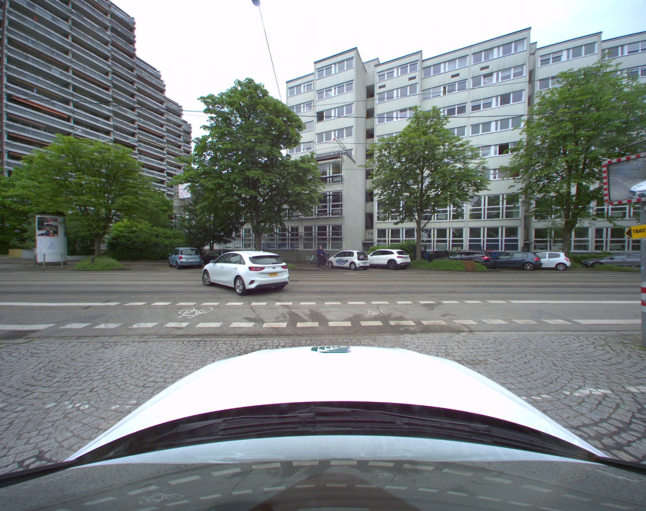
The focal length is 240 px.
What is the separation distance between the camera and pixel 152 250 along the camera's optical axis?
2394 cm

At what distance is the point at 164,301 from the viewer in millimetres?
7230

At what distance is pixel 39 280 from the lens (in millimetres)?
11688

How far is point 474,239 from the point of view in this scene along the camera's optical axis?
2917 centimetres

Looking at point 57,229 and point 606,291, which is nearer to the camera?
point 606,291

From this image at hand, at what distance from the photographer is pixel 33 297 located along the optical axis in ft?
25.6

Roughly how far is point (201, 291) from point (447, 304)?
27.0 ft

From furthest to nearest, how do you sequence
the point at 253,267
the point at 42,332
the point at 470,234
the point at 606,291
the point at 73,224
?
1. the point at 470,234
2. the point at 73,224
3. the point at 606,291
4. the point at 253,267
5. the point at 42,332

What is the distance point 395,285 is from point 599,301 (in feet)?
20.2

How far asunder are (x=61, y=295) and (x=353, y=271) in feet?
46.1

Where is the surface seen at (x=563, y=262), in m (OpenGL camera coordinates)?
(18.53, -0.68, -19.01)

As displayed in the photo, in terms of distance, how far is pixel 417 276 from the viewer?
13.9 meters

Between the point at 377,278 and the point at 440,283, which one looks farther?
the point at 377,278

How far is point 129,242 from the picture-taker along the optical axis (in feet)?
78.2

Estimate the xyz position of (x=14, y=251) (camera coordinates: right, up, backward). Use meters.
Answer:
(-34.72, 0.31, -26.83)

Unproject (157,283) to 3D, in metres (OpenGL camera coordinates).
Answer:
(-7.55, -1.27, -10.74)

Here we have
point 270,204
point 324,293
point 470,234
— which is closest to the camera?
point 324,293

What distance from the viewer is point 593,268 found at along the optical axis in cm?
1923

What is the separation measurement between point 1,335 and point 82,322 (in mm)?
1139

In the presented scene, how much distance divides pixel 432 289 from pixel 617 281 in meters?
11.0

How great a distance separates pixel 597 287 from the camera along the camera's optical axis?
10.0 meters

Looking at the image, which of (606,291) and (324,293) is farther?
(606,291)

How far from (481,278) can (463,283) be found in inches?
102
